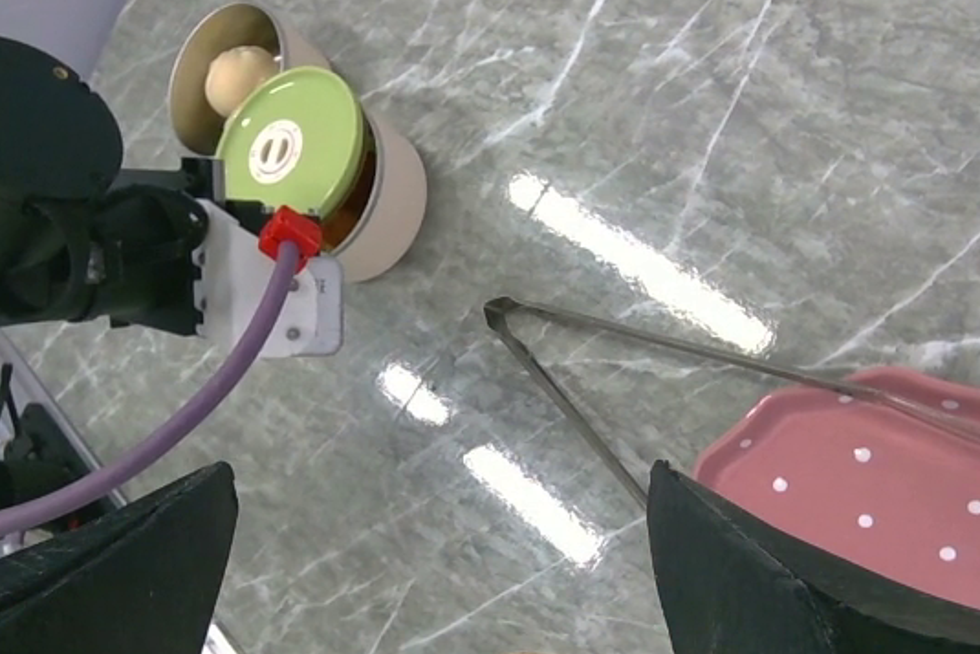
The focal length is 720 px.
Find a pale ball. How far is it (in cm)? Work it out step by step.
Position in the image: (239, 76)
Opposite edges: (207, 100), (263, 49)
Span in pixels = √((263 - 207)² + (100 - 49)²) = 76 px
Physical span ≈ 5.6 cm
Distance = focal length · physical span / span in pixels = 720 · 5.6 / 76 = 53.1 cm
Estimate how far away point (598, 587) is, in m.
0.416
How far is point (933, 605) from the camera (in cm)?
7.8
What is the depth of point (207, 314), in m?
0.323
